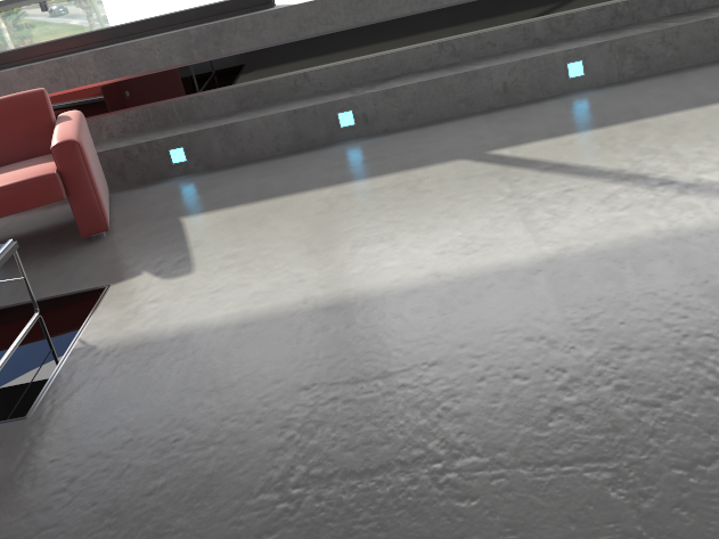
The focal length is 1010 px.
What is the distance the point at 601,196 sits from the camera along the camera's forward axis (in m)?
5.17

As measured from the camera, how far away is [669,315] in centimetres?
388

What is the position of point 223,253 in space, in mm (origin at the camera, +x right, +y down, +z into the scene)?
(-760, -90, 5664)

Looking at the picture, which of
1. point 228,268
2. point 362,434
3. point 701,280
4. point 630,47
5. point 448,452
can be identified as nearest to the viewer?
point 448,452

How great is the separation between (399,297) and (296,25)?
3449mm

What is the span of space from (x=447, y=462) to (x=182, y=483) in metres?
0.95

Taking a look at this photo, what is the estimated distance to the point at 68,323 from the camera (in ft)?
17.1

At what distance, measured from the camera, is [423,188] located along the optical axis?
592 centimetres

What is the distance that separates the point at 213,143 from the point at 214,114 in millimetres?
406

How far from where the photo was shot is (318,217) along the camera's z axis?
587 cm

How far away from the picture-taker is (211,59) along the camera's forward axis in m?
7.50

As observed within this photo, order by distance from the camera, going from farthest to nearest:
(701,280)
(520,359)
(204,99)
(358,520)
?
1. (204,99)
2. (701,280)
3. (520,359)
4. (358,520)

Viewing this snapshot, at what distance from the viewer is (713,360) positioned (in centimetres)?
351

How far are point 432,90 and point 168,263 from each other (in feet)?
8.15

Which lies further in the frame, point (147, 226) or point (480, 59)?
point (480, 59)

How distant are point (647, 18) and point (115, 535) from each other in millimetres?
5596

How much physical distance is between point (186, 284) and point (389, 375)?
1780 millimetres

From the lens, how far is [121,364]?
460 cm

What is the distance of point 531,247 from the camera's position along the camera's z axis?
188 inches

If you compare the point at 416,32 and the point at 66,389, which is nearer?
the point at 66,389

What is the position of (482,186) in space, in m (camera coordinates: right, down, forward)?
(0.70, -0.47, 5.72)

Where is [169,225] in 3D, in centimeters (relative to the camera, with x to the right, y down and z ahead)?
(-120, -28, 638)

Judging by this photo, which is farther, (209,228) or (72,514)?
(209,228)
